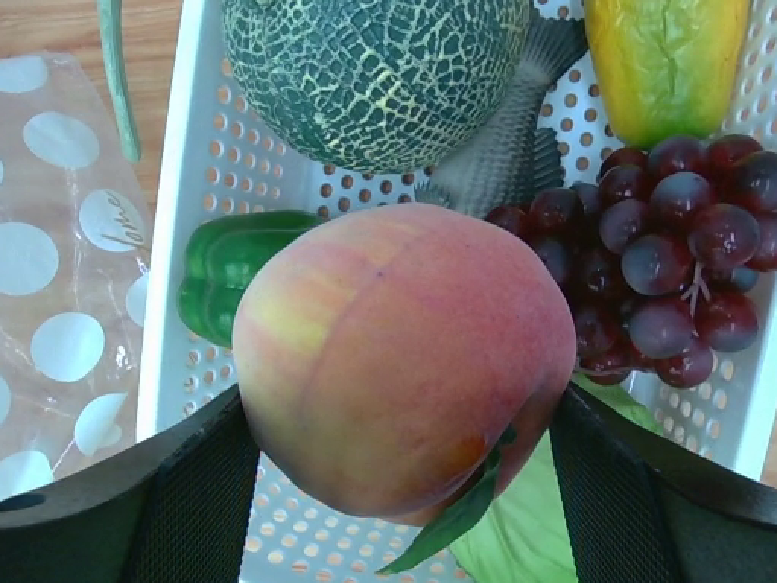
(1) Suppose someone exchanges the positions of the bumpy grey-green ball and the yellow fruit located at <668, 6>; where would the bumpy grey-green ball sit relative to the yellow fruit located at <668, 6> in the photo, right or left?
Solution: right
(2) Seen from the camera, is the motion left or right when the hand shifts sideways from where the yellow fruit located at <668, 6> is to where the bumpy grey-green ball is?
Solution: left
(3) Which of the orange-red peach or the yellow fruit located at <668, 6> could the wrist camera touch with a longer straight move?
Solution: the yellow fruit
